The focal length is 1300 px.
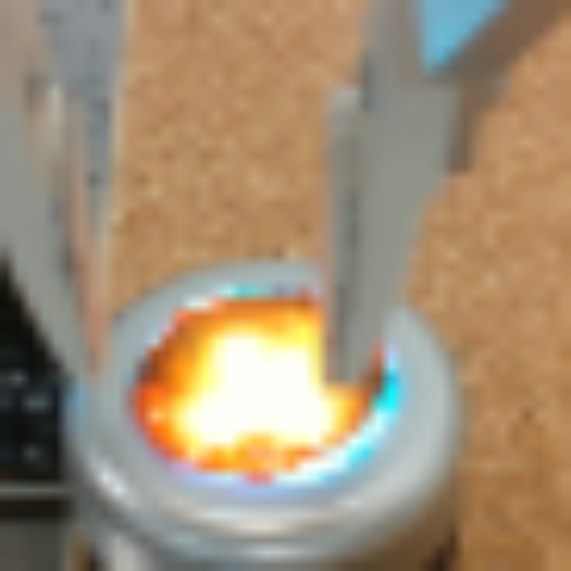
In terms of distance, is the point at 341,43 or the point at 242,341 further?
the point at 341,43

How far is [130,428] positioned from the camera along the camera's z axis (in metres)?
0.207

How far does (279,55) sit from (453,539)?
16.0cm

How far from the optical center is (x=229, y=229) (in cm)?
30.1

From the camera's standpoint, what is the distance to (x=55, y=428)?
176.2 cm

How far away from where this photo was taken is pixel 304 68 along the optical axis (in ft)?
1.138

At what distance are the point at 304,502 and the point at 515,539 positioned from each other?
57 mm

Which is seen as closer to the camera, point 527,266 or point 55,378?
point 527,266

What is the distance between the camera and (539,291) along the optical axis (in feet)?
0.931

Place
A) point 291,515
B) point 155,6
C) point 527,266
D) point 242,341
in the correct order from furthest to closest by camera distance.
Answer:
point 155,6
point 527,266
point 242,341
point 291,515

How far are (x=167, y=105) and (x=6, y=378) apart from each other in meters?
1.543

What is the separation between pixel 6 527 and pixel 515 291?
1643mm

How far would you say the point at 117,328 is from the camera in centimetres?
22.5

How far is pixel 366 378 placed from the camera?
21.2 cm

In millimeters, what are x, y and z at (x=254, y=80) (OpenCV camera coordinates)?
(-8, -54, 343)

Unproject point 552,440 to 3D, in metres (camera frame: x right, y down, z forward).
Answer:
(0.051, 0.030, 0.254)

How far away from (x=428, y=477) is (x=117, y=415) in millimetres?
50

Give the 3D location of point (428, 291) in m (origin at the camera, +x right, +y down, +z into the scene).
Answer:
(0.031, 0.001, 0.285)

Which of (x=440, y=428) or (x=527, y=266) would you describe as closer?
(x=440, y=428)

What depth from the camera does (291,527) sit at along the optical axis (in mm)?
195

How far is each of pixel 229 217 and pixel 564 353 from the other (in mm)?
83

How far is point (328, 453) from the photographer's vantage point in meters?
0.201

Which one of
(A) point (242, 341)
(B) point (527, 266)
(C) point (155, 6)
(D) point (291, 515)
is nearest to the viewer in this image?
(D) point (291, 515)
